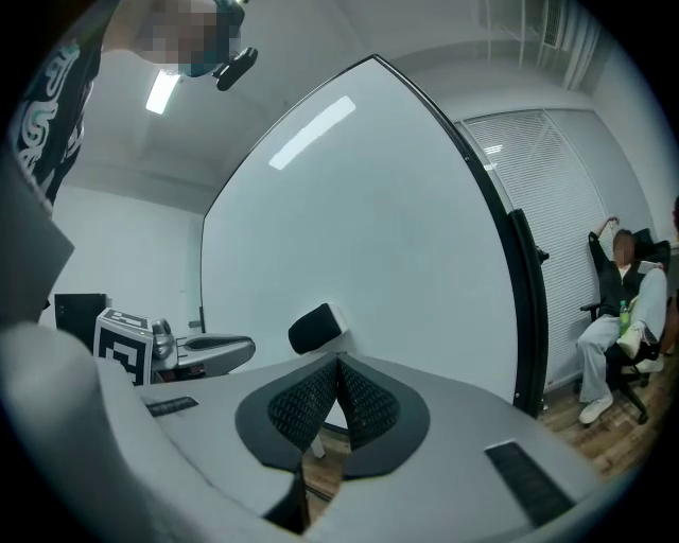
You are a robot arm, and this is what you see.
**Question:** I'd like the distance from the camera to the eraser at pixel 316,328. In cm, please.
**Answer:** 23.1 cm

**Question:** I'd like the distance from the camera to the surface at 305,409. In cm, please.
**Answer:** 6.5 cm

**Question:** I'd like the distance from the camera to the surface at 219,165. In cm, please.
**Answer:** 197.4 cm

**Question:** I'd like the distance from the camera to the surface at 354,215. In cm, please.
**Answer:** 24.3 cm

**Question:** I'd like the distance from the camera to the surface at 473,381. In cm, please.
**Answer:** 13.9 cm

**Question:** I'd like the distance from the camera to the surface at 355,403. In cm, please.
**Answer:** 7.4 cm

